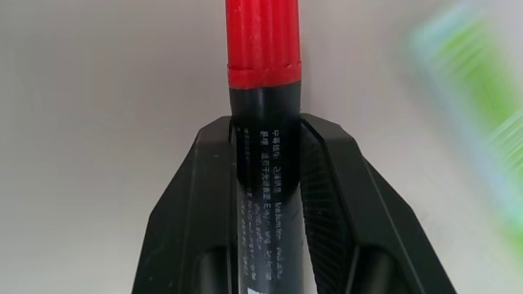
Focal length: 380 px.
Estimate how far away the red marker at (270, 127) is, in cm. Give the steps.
Real span ≈ 1.5 cm
Opposite edges: (235, 129), (299, 127)
Span in the image = √((299 - 235)² + (129 - 127)²) = 64 px
Distance from the camera = focal length · real span / span in the image = 380 · 1.5 / 64 = 8.9 cm
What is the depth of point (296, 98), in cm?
8.7
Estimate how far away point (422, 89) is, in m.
0.12
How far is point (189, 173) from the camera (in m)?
0.07
